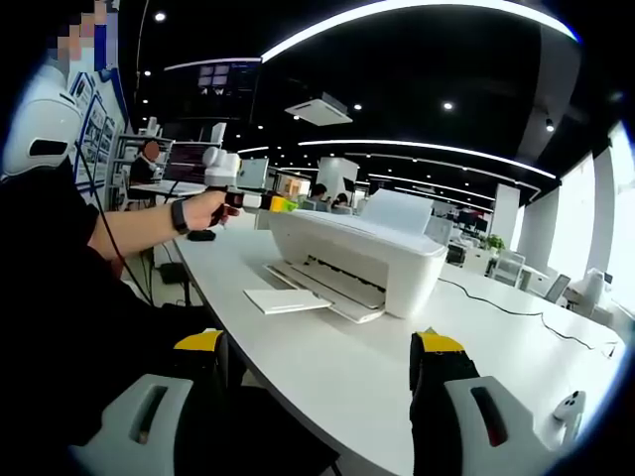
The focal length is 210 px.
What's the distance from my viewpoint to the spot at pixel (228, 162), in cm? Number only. 34.2
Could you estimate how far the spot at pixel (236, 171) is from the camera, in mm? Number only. 355
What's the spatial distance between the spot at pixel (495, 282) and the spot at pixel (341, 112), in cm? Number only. 339.7
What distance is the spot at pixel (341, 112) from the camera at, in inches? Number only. 122.1
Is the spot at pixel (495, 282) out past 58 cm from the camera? Yes.
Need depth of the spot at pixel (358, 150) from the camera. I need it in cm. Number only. 448.5
